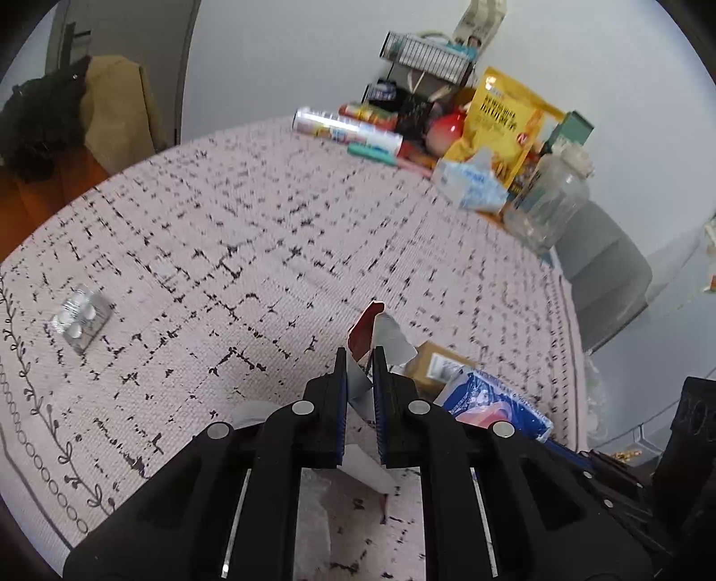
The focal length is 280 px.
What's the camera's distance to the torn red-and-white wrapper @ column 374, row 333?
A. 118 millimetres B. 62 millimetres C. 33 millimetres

A

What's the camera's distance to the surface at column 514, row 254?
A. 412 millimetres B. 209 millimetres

A

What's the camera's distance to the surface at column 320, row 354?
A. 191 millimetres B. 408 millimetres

A

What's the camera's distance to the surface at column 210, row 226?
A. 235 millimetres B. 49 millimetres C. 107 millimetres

A

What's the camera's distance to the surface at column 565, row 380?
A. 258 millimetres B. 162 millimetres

A

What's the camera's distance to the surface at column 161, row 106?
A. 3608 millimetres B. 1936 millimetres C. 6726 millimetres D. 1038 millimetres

D

